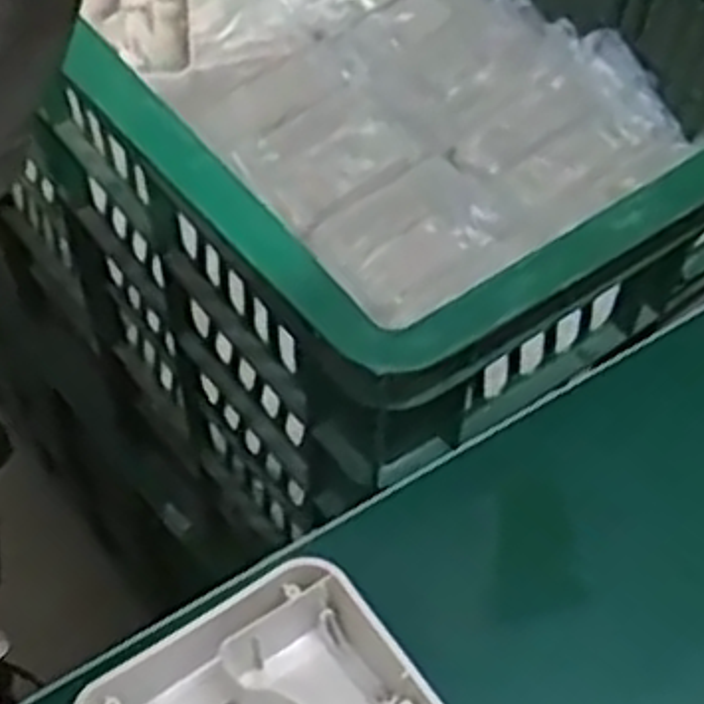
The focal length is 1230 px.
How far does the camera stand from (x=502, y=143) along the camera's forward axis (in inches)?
34.62

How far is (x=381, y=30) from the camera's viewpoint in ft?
3.033

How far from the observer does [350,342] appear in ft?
1.337

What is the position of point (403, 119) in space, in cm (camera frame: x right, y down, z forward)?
(3.6, -16.1, 88.5)

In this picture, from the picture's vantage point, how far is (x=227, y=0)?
91.5cm

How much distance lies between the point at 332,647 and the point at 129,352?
35.7 centimetres

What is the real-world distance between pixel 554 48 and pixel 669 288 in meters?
0.433

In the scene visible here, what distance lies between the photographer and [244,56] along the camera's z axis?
906 mm

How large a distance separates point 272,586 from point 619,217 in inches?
7.06

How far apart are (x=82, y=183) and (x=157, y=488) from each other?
252 millimetres

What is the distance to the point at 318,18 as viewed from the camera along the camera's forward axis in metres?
0.935

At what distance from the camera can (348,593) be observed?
389 mm

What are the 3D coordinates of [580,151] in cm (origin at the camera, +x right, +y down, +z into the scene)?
(15.5, -13.5, 85.5)

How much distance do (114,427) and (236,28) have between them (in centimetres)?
30.6

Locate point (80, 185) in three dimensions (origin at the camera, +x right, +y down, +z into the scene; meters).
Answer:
(-0.134, -0.081, 0.616)

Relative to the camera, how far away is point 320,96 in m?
0.888

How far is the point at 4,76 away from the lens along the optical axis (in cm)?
31.0
